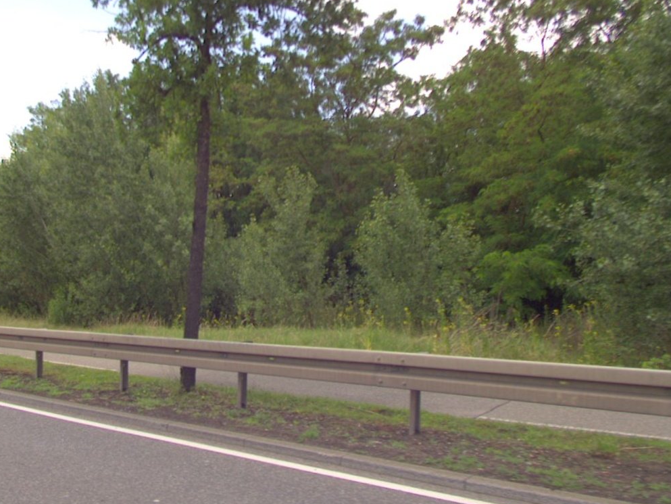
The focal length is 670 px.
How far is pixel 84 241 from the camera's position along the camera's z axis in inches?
824

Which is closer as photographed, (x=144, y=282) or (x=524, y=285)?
(x=144, y=282)

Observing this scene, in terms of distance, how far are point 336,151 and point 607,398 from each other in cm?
1907

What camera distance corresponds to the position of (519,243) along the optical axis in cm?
2181

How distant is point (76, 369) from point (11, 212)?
1162cm

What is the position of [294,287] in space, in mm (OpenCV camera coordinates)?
(-999, 812, 16207)

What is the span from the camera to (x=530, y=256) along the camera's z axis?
19.2 metres

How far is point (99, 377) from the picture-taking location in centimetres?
1003

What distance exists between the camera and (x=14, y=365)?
11251 mm

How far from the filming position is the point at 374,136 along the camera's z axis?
23.8 meters

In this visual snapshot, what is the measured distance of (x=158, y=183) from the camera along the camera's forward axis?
1975 cm

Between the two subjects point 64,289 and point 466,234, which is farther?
point 64,289

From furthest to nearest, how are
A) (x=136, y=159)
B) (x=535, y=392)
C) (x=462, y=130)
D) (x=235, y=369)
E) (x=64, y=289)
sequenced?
(x=462, y=130)
(x=64, y=289)
(x=136, y=159)
(x=235, y=369)
(x=535, y=392)

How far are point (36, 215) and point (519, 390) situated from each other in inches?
743

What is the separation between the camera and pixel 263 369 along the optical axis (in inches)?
259

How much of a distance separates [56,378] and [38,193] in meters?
11.8

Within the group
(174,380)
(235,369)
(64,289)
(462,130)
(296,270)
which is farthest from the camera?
(462,130)

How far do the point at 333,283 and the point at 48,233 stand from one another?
947 cm

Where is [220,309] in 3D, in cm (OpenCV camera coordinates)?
(-355, 172, 2051)

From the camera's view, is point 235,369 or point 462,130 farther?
point 462,130

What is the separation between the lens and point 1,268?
23447 mm

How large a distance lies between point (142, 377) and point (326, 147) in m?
14.3

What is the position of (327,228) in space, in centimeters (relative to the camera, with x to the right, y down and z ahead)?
(-34, -76, 2317)
